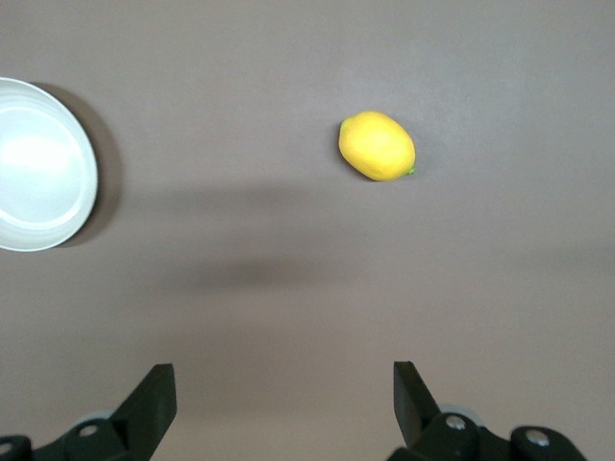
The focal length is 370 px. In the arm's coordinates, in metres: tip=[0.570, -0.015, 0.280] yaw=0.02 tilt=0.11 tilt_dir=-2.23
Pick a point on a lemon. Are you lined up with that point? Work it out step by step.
Lemon: pixel (377, 146)
Where the gripper would land: (314, 234)
Offset right in the image ≈ 0.067 m
Offset up in the image ≈ 0.101 m
Image right, in the arm's axes = (cos(yaw), sin(yaw)) = (cos(0.02), sin(0.02)) = (1.000, 0.020)
Image up, in the arm's axes = (-sin(yaw), cos(yaw)) = (-0.020, 1.000)
Move = offset right * image right + offset up * image up = 0.067 * (1.000, 0.020) + 0.101 * (-0.020, 1.000) = (0.065, 0.102) m
New position = tip + move = (0.570, -0.015) + (0.065, 0.102) = (0.635, 0.087) m
Distance to move = sqrt(0.065^2 + 0.102^2) = 0.121 m
Lined up (within 0.02 m)? 0.121 >= 0.02, so no
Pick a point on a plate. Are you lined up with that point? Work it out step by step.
Plate: pixel (48, 160)
Where the gripper would land: (314, 234)
Offset right in the image ≈ -0.313 m
Offset up in the image ≈ 0.092 m
Image right, in the arm's axes = (cos(yaw), sin(yaw)) = (cos(0.02), sin(0.02)) = (1.000, 0.020)
Image up, in the arm's axes = (-sin(yaw), cos(yaw)) = (-0.020, 1.000)
Move = offset right * image right + offset up * image up = -0.313 * (1.000, 0.020) + 0.092 * (-0.020, 1.000) = (-0.315, 0.086) m
New position = tip + move = (0.570, -0.015) + (-0.315, 0.086) = (0.255, 0.071) m
Distance to move = sqrt((-0.315)^2 + 0.086^2) = 0.327 m
Lined up (within 0.02 m)? 0.327 >= 0.02, so no
